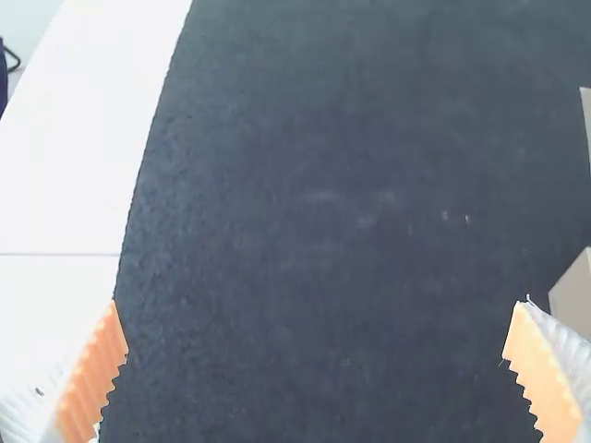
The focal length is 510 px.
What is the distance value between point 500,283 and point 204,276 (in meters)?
0.249

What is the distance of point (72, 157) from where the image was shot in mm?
509

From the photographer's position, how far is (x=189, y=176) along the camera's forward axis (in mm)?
468

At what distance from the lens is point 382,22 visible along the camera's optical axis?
581 mm

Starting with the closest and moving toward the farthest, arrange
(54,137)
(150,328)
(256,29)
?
1. (150,328)
2. (54,137)
3. (256,29)

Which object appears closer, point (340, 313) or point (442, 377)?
point (442, 377)

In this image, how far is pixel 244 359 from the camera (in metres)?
0.380

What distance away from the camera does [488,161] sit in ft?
1.535

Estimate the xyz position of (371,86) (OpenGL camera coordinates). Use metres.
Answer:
(0.056, 0.154, -0.522)

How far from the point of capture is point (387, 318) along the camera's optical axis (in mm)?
394

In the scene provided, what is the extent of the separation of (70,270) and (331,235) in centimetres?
25.4

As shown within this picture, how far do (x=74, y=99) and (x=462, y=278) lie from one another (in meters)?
0.498

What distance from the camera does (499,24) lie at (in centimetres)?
58.5

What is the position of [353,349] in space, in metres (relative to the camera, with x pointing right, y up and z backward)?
(0.027, -0.091, -0.383)

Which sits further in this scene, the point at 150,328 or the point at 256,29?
the point at 256,29

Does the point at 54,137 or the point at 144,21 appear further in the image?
the point at 144,21

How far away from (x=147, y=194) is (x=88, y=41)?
330 millimetres

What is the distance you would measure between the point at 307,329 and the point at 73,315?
0.721 feet

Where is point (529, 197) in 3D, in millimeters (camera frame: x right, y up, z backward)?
(200, 32, -447)

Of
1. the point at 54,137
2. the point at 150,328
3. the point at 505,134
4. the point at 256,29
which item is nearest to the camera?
the point at 150,328

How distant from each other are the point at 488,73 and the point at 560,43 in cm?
15.4

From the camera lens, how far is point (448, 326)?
0.389m

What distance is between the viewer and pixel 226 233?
43.6 cm
